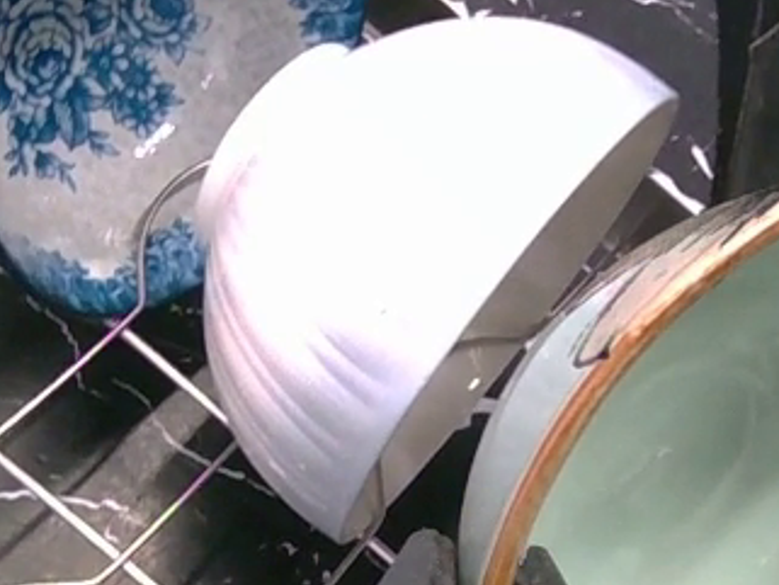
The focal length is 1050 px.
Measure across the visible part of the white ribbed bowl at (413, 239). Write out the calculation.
Actual size ~ 9.7 cm
Edge pixels: (232, 434), (535, 21)
Size in the image = sqrt((535 - 232)**2 + (434 - 21)**2) = 512 px
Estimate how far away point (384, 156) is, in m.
0.179
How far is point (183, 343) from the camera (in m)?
0.294
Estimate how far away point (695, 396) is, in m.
0.162
